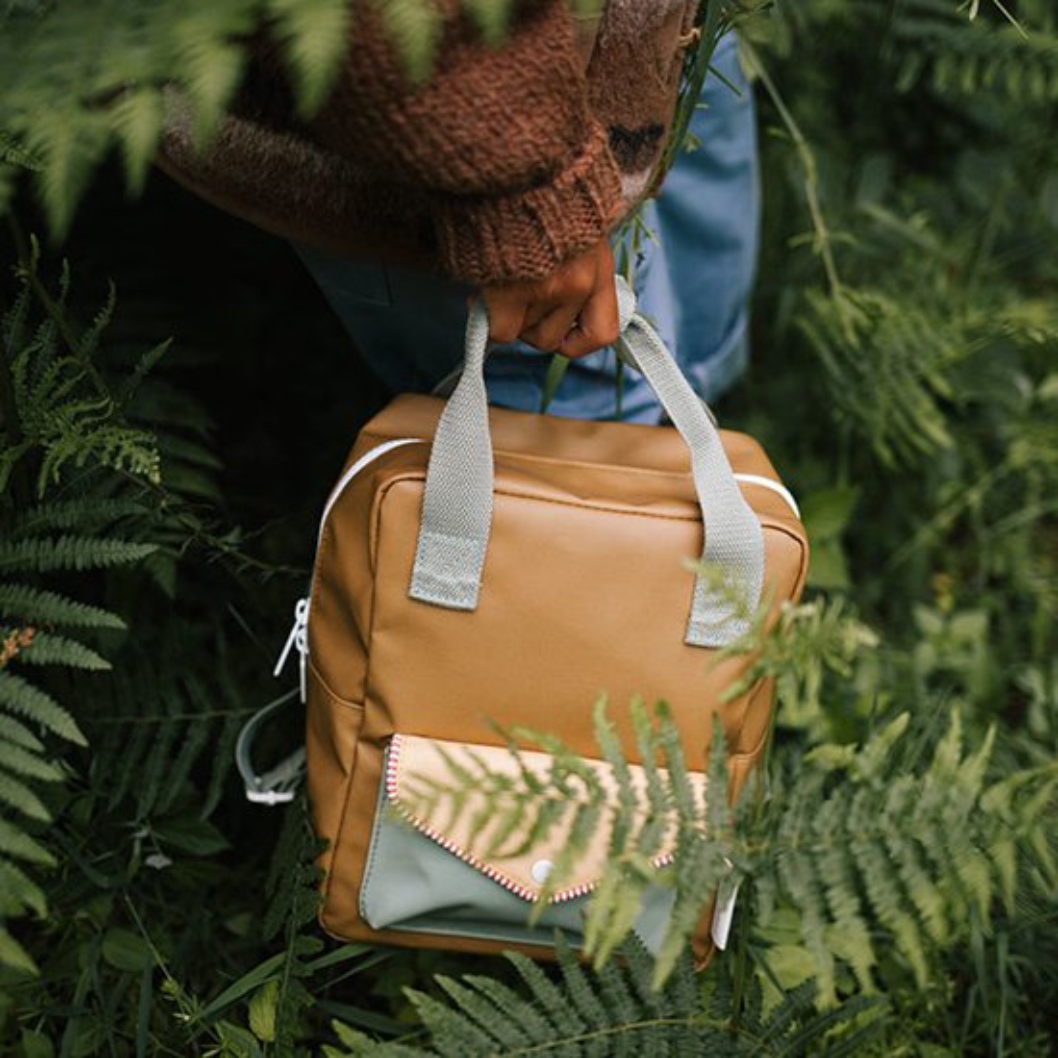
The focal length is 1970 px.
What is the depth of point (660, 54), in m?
1.010
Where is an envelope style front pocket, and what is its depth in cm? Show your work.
Pixel: (464, 862)
Edges: (376, 824), (668, 908)
Size in the image = √((668 - 376)² + (908 - 824)²) = 304 px
Physical size ≈ 16.6 cm
Distance from the camera = focal length × physical size / size in the image = 1970 × 16.6 / 304 = 107.6 cm
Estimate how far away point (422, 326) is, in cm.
115.2
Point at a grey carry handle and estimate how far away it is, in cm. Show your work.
Pixel: (474, 489)
Edges: (431, 466), (758, 524)
Size in the image = √((758 - 431)² + (524 - 466)²) = 332 px
Physical size ≈ 17.6 cm
Distance from the camera = focal length × physical size / size in the image = 1970 × 17.6 / 332 = 104.4 cm
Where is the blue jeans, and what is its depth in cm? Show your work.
Pixel: (662, 274)
Edges: (374, 370), (758, 224)
Size in the image = √((758 - 374)² + (370 - 224)²) = 411 px
Physical size ≈ 27.0 cm
Distance from the camera = focal length × physical size / size in the image = 1970 × 27.0 / 411 = 129.4 cm
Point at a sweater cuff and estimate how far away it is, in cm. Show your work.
Pixel: (531, 222)
Edges: (441, 264), (620, 179)
Size in the image = √((620 - 441)² + (264 - 179)²) = 198 px
Physical size ≈ 9.6 cm
Distance from the camera = focal length × physical size / size in the image = 1970 × 9.6 / 198 = 95.5 cm
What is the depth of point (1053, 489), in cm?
164.7
